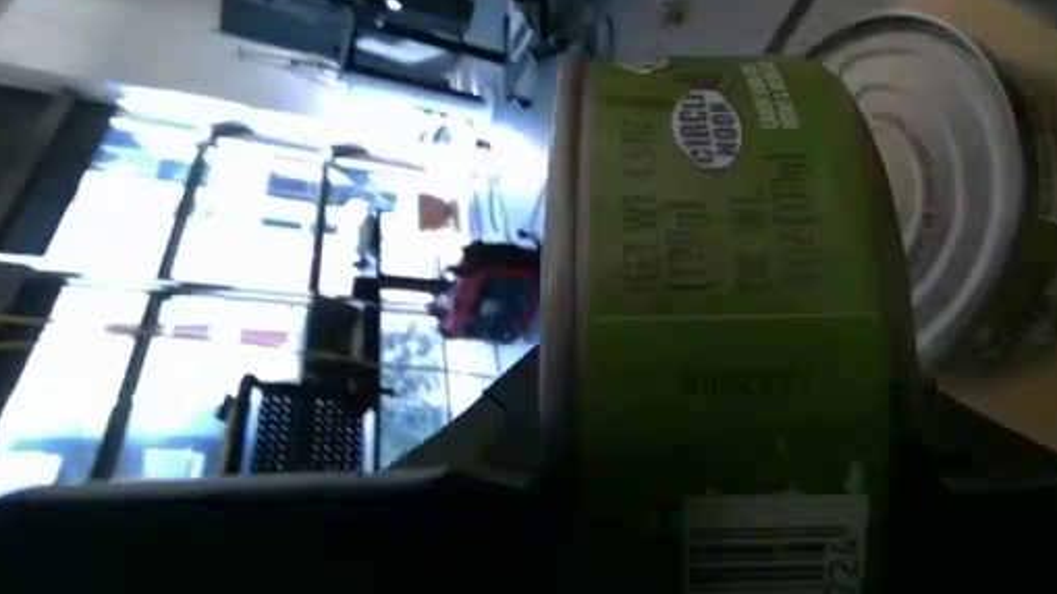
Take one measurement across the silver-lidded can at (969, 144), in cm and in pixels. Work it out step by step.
Physical size ~ 8.0 cm
Edges: (924, 17), (1043, 350)
Apparent size = sqrt((1043 - 924)**2 + (350 - 17)**2) = 354 px
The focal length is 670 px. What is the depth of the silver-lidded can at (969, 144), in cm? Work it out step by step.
Distance = focal length * physical size / apparent size = 670 * 8.0 / 354 = 15.1 cm
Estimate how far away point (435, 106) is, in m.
4.104
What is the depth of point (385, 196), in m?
4.068
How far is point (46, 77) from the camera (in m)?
3.583
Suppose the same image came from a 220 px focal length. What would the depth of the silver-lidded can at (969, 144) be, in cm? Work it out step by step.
Distance = focal length * physical size / apparent size = 220 * 8.0 / 354 = 5.0 cm
